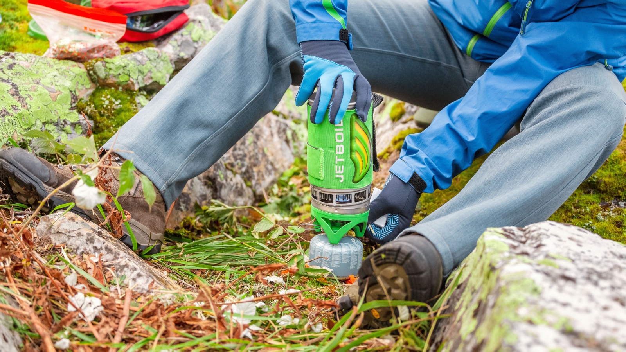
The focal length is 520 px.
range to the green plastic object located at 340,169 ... 91.7 cm
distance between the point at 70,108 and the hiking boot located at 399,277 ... 88.8 cm
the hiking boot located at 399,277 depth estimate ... 70.2 cm
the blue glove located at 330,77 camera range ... 91.9 cm
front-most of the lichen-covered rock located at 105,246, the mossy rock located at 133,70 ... The lichen-covered rock
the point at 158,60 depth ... 140.0 cm
